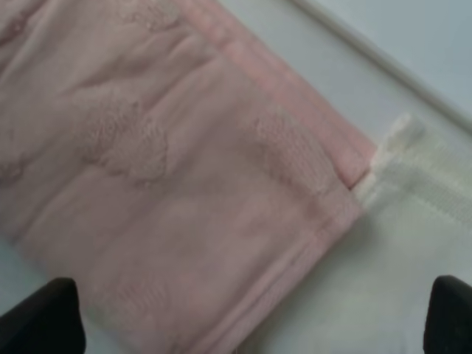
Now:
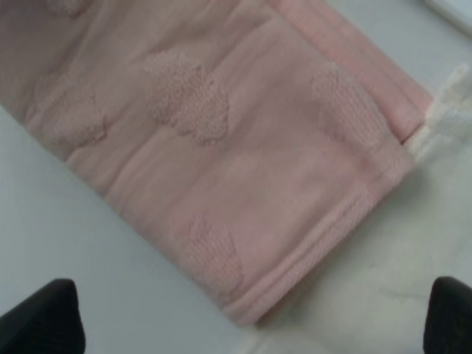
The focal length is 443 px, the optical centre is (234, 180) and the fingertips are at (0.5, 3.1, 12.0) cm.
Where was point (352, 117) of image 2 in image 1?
[299, 160]
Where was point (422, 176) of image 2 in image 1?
[370, 224]
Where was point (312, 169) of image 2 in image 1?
[256, 215]
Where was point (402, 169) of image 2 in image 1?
[351, 215]
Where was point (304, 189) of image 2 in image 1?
[249, 237]
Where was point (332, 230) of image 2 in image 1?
[279, 281]
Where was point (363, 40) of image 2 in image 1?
[306, 88]
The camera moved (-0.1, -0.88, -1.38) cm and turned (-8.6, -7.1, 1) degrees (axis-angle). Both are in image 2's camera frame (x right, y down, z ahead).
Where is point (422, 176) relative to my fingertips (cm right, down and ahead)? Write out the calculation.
In image 1: (370, 224)
Lens distortion: small
Without the rotation = (370, 224) rotated by (8.6, 7.1, -1) degrees = (432, 155)
Disparity in y = 155 - 176 = -21 px
Pixels from centre = 155 - 180 = -25 px
Depth = (focal length · move down - pixels from centre · move ahead) / disparity = (443 · (-0.88) - (-25) · (-1.38)) / (-21) = (-389.84 - 34.5) / (-21) = -424.34 / (-21) = 20.2 cm
Right of the camera = (x - centre x) · depth / focal length = (422 - 234) · 20.2 / 443 = 8.6 cm
Down from the camera = (y - centre y) · depth / focal length = (176 - 180) · 20.2 / 443 = -0.2 cm
Offset = (right, down, depth) - fingertips = (8.6, -0.2, 20.2) - (0.5, 3.1, 12.0) = (8.1, -3.3, 8.2) cm
Would the fingertips close on that exact spot? no
